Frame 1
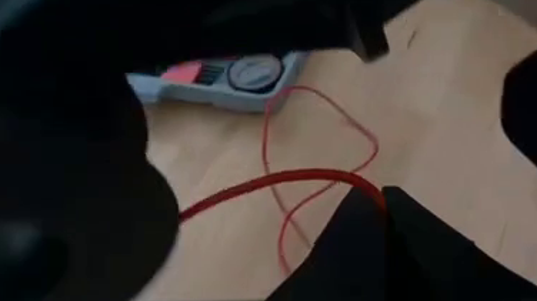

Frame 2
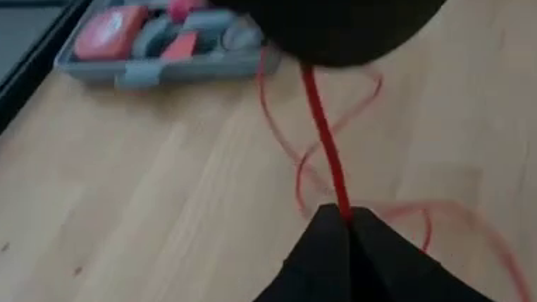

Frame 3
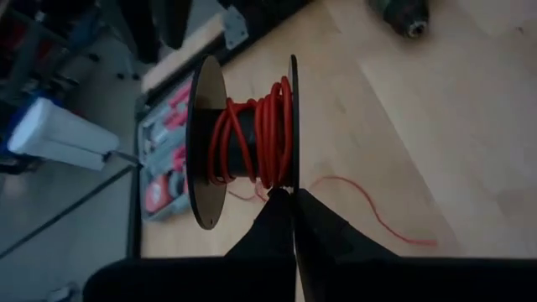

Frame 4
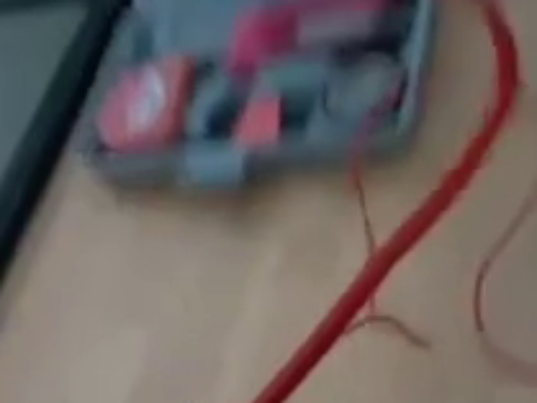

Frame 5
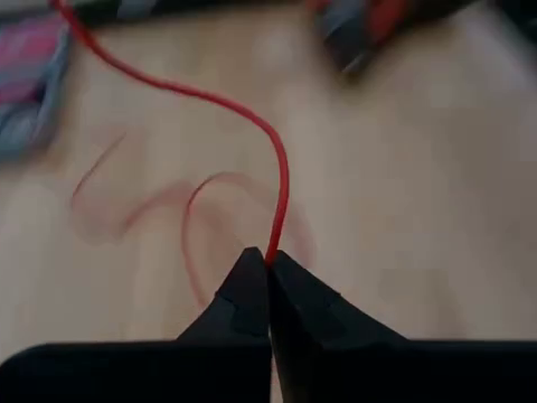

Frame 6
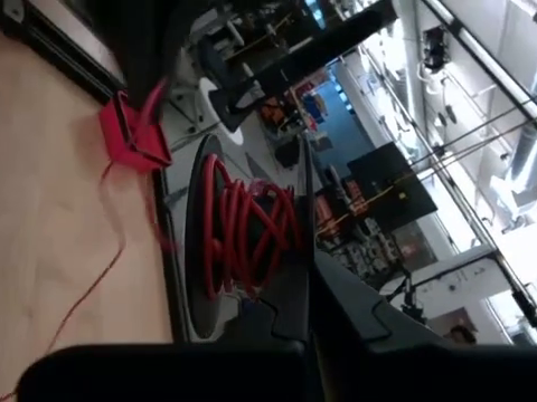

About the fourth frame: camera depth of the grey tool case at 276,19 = 0.50 m
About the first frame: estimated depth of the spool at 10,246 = 0.10 m
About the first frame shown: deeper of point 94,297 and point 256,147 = point 256,147
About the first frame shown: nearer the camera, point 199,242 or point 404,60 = point 199,242
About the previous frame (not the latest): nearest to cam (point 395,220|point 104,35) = point 395,220
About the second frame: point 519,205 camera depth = 0.22 m
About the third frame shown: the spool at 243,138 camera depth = 0.11 m
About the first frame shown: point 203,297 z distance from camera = 0.27 m
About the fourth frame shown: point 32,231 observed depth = 0.52 m
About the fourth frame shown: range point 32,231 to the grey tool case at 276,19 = 0.20 m
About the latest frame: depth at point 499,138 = 3.99 m
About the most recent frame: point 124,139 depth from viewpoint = 0.57 m
